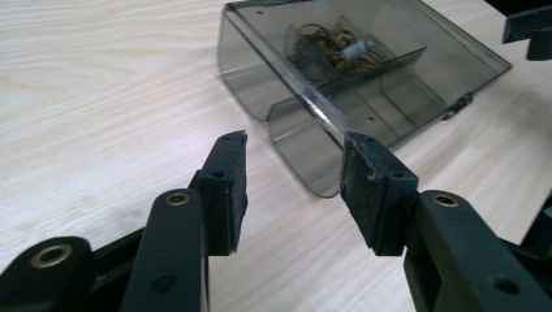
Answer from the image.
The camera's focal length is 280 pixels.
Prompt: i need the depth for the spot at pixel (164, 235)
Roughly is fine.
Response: It's 6 cm away.

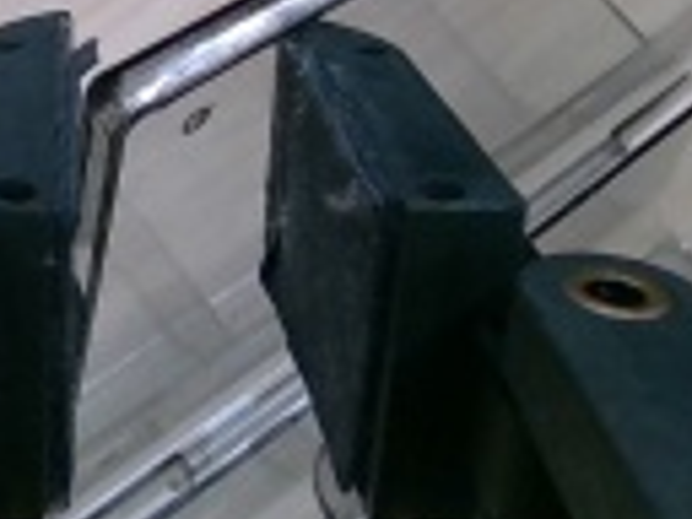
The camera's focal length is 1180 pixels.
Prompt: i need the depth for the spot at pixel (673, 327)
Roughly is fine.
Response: It's 8 cm away.

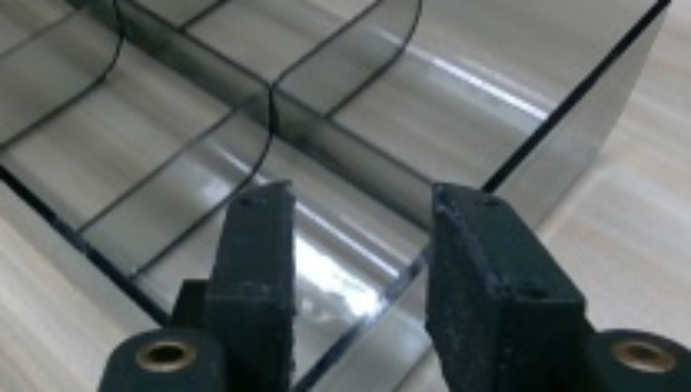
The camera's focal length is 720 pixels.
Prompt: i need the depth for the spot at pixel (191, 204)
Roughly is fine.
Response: It's 17 cm away.

